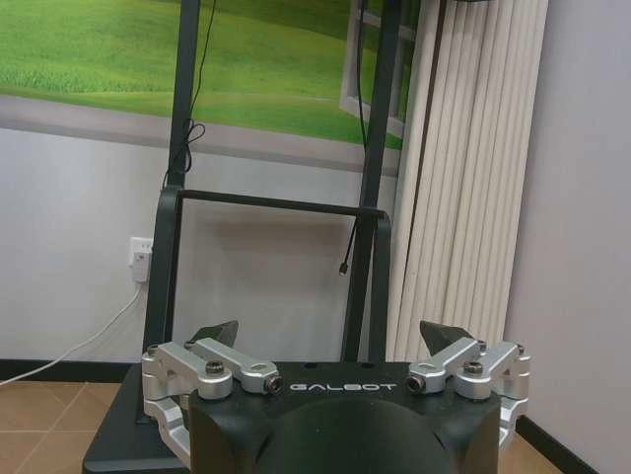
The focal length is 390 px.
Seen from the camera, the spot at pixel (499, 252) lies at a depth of 1.120 metres.
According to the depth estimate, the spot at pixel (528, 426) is 1.075 metres from the camera.
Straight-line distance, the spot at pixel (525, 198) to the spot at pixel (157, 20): 1.156 metres.
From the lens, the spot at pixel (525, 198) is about 1.133 metres away.
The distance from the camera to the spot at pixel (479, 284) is 1.123 metres.
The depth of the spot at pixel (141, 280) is 1.070 metres.
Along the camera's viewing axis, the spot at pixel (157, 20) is 1.021 metres out.
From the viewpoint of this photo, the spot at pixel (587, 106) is 0.955 metres away.
